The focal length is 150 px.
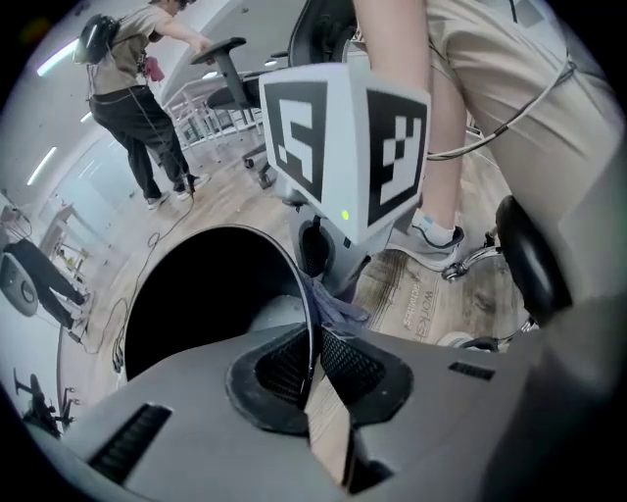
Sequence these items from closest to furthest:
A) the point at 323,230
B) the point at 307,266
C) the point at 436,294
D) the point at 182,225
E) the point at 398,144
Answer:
the point at 398,144 → the point at 323,230 → the point at 307,266 → the point at 436,294 → the point at 182,225

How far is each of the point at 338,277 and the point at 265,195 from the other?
2.036 ft

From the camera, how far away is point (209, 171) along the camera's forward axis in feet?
3.619

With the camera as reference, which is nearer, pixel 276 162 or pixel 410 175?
pixel 410 175

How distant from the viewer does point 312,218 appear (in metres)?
0.146

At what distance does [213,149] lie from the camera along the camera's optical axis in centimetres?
174.9

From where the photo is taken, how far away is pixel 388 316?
29.4 cm

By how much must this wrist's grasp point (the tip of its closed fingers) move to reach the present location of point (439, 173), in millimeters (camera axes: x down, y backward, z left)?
(-199, -100, -225)

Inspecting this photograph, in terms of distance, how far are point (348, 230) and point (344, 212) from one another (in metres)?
0.012

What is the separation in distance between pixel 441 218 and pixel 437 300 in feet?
0.634

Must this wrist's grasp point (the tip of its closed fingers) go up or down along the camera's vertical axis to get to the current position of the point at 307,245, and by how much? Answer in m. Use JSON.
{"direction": "up", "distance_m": 0.059}

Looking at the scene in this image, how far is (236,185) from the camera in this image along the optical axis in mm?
769

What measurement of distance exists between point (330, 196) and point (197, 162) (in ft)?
8.087

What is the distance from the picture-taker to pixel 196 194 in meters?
0.853

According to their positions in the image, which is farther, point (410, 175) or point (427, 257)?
point (427, 257)

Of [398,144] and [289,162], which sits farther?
[289,162]

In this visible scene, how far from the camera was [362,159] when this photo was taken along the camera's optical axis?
5.4cm

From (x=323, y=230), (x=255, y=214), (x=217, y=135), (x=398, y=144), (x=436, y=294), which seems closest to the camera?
(x=398, y=144)

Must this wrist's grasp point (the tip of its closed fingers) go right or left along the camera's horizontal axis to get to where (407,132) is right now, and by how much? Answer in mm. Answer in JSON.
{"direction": "right", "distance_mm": 41}

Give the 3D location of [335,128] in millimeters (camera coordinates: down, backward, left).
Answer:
(-49, -49, -8)

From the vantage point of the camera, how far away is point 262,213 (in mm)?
566

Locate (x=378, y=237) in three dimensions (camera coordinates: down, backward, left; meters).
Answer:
(-0.010, -0.109, -0.049)

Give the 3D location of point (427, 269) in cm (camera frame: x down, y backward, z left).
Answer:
(4.9, -33.4, -29.7)

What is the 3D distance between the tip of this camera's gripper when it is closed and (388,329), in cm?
25.4

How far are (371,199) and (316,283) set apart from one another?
117 millimetres

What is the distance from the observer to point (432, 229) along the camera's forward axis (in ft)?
0.885

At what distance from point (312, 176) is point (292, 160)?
0.077ft
